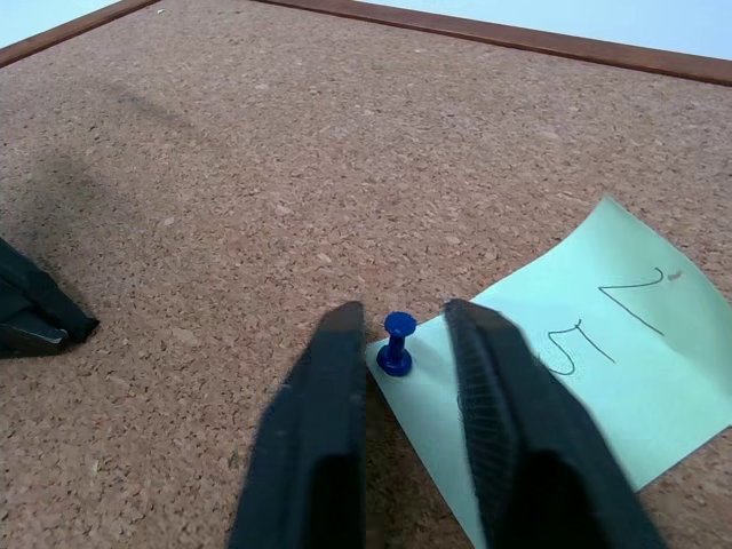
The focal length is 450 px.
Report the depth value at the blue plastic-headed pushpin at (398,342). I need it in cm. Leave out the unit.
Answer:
9.2
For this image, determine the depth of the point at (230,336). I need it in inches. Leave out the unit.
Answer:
4.3
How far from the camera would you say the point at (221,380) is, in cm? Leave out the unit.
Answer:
10.1
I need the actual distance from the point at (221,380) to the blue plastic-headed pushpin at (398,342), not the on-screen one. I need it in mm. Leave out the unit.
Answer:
41
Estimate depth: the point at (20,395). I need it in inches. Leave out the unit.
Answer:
4.0
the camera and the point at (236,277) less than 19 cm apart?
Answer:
yes
